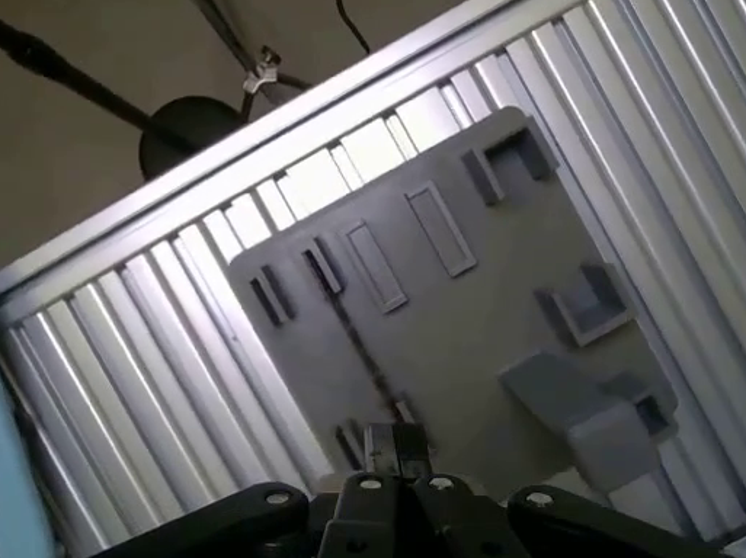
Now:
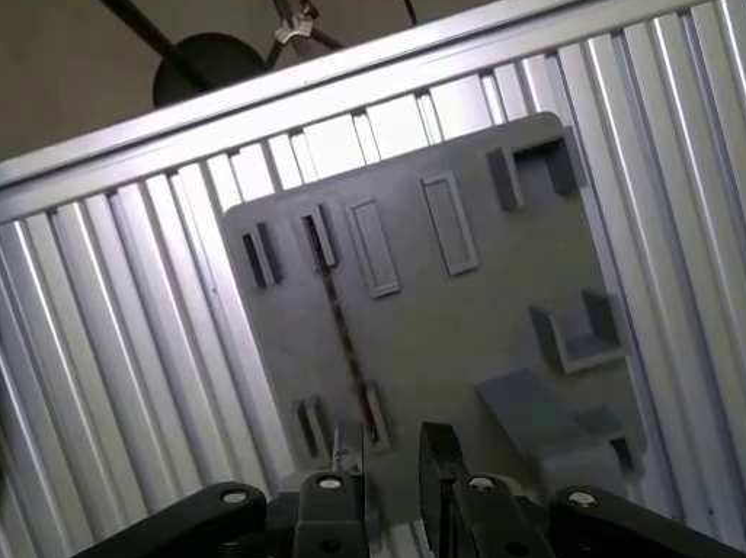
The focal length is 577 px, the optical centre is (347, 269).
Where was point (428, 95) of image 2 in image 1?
[395, 115]
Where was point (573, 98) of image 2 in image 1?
[530, 88]
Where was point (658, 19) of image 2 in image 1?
[592, 0]
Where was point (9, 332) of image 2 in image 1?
[51, 417]
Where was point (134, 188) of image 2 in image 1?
[141, 258]
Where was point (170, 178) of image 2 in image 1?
[173, 242]
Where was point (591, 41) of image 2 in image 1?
[534, 33]
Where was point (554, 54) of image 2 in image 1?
[504, 52]
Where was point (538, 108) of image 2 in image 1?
[500, 104]
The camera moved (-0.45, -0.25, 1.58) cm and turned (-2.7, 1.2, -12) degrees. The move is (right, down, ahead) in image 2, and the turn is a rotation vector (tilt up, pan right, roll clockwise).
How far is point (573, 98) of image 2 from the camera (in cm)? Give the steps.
In image 1: (530, 88)
Lens distortion: small
With the camera's turn undone = (530, 88) rotated by (2.7, -1.2, 12) degrees = (556, 101)
Disparity in x = 556 - 573 = -17 px
Pixels from centre = 556 - 347 = 209 px
Depth = (focal length * move right - pixels from centre * move ahead) / disparity = (577 * (-0.45) - 209 * 1.58) / (-17) = (-259.65 - 330.22) / (-17) = -589.87 / (-17) = 34.7 cm
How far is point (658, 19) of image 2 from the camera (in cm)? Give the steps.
In image 1: (592, 0)
Lens distortion: small
With the camera's turn undone = (592, 0) rotated by (2.7, -1.2, 12) degrees = (637, 26)
Disparity in x = 637 - 658 = -21 px
Pixels from centre = 637 - 347 = 290 px
Depth = (focal length * move right - pixels from centre * move ahead) / disparity = (577 * (-0.45) - 290 * 1.58) / (-21) = (-259.65 - 458.2) / (-21) = -717.85 / (-21) = 34.2 cm
